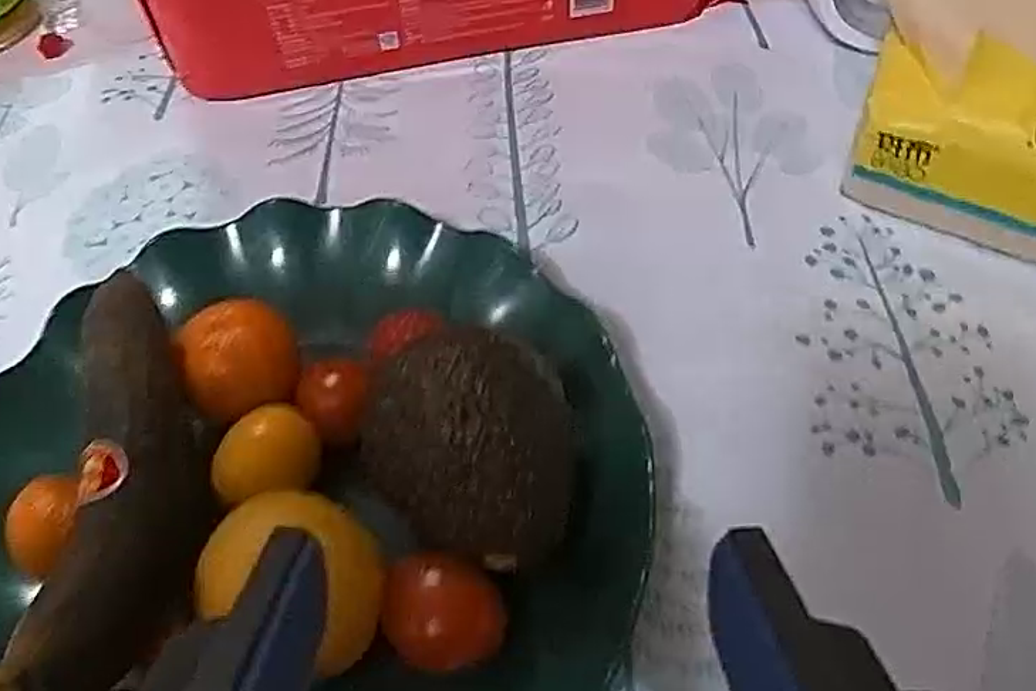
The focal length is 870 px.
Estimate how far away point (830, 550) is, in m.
0.255
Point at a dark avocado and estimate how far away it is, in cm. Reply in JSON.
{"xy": [472, 451], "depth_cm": 22.5}
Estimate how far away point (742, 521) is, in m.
0.264
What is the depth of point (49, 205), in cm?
38.4
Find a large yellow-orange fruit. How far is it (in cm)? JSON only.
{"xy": [358, 579], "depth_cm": 21.9}
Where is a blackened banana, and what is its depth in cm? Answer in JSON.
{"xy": [124, 479], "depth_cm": 22.5}
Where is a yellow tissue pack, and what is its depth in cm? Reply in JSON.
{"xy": [1012, 138], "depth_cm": 28.7}
